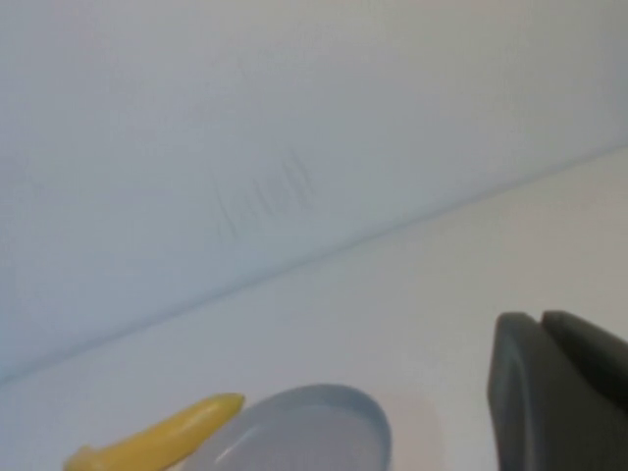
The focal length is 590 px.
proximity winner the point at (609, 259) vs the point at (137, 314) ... The point at (609, 259)
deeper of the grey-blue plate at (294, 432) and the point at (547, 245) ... The point at (547, 245)
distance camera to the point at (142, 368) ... 0.694 metres
